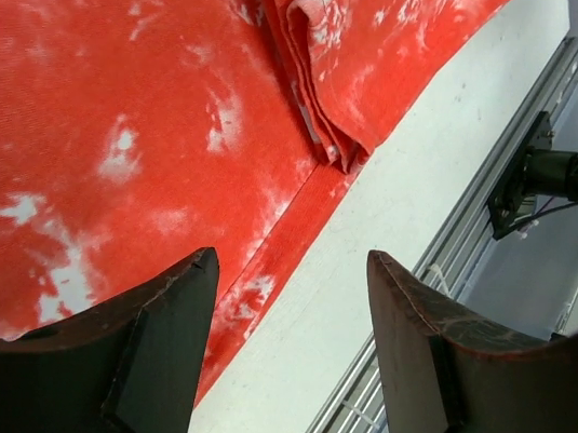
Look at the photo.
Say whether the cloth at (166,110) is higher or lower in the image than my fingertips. higher
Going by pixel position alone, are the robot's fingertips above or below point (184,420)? above
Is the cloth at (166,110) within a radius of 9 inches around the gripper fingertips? yes
